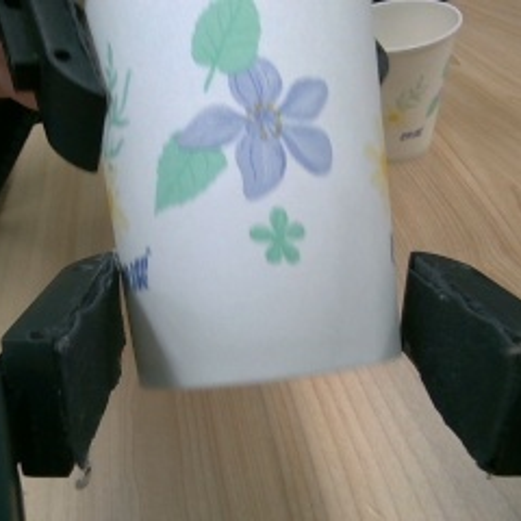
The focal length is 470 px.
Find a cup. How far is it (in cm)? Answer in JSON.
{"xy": [244, 157], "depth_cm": 8.5}
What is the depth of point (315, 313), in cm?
8.7
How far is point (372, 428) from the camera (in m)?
0.196
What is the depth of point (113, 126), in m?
0.095
